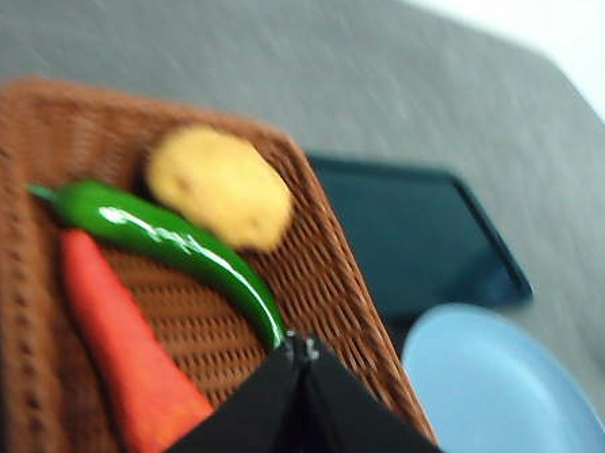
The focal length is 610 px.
Question: To line the carrot at (125,353) up vertically with the yellow-brown potato at (219,185) in the picture, must the carrot at (125,353) slide to the left?
[A] yes [B] no
Answer: [B] no

Question: Sorting the carrot at (125,353) and the yellow-brown potato at (219,185) by pixel x in descending order, which comes first, the yellow-brown potato at (219,185) or the carrot at (125,353)?
[A] the yellow-brown potato [B] the carrot
Answer: [A] the yellow-brown potato

Question: In the camera's view, would moving the gripper a little to the left bring it sideways nearer to the green vegetable at (176,245)?
[A] yes [B] no
Answer: [A] yes

